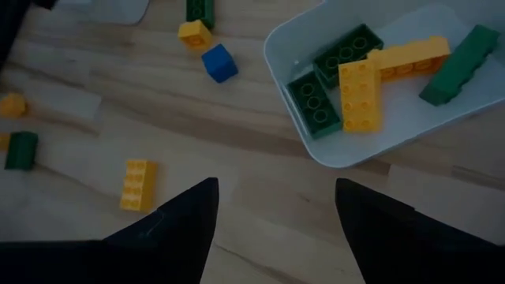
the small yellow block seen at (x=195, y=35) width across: 4 cm
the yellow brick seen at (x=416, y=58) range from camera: 23 cm
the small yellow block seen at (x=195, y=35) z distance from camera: 33 cm
